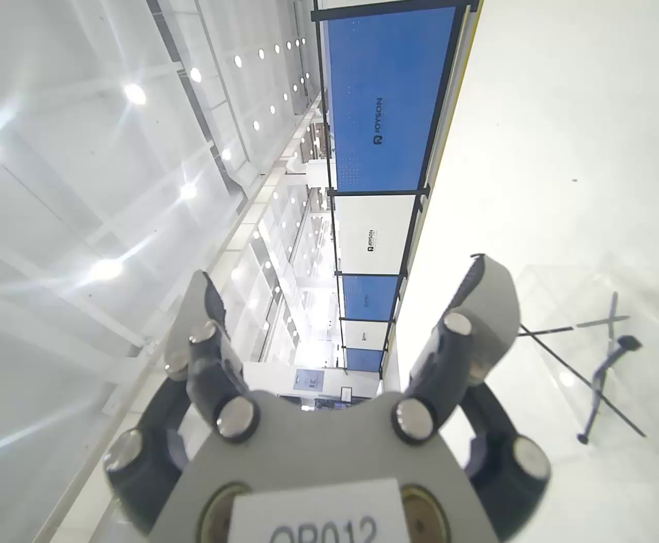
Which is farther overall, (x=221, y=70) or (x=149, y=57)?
(x=221, y=70)

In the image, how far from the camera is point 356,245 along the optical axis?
321.1 cm

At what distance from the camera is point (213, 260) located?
5.390 metres

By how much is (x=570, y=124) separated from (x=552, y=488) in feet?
0.886

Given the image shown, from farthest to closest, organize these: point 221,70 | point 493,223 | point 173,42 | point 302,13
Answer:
point 302,13 → point 221,70 → point 173,42 → point 493,223

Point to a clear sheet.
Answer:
(556, 297)

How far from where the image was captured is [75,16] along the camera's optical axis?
8.156 ft

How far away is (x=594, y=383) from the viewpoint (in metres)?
0.143

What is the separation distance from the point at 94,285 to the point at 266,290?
3647 mm

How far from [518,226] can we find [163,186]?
5015 mm

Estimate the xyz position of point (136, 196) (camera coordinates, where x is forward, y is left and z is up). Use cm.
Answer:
(356.9, 307.5, 100.1)

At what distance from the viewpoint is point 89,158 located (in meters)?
2.926

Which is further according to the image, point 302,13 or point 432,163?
point 302,13

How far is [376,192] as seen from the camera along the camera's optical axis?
2.628m

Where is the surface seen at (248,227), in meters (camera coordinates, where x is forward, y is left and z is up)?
(5.933, 2.148, 0.854)

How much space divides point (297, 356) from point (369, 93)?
6087 mm

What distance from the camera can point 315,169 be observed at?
6.644 metres

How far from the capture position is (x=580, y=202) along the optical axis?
15.9 cm
